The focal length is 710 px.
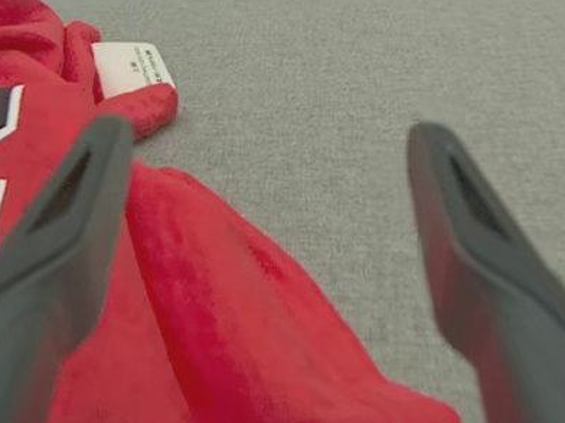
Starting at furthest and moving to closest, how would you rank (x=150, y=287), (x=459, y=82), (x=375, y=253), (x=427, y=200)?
(x=459, y=82), (x=375, y=253), (x=150, y=287), (x=427, y=200)

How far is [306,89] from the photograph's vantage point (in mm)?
287

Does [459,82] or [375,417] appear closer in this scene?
[375,417]

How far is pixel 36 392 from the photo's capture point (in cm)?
7.4

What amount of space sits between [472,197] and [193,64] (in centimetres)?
23.4

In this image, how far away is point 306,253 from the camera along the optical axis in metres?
0.222

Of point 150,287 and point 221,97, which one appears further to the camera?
point 221,97

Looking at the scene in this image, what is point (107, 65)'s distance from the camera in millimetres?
276

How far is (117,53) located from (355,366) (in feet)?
0.544

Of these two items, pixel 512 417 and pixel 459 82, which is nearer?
pixel 512 417

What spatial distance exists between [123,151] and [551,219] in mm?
169

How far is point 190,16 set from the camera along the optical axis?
0.355m

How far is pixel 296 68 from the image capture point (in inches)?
11.84

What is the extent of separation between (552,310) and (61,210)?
5.8cm

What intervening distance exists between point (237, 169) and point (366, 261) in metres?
0.062

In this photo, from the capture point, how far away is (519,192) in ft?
0.776

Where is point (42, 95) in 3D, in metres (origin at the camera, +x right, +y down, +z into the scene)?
(-0.075, -0.036, 0.217)

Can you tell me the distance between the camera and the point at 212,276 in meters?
0.180

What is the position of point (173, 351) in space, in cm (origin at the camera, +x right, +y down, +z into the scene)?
(-2.5, 3.2, 17.1)

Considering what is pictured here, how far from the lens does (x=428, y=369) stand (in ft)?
0.634

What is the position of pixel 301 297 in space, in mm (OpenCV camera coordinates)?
(5, 23, 200)

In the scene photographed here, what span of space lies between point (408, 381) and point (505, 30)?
0.194 meters

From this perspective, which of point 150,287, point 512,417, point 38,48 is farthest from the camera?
point 38,48
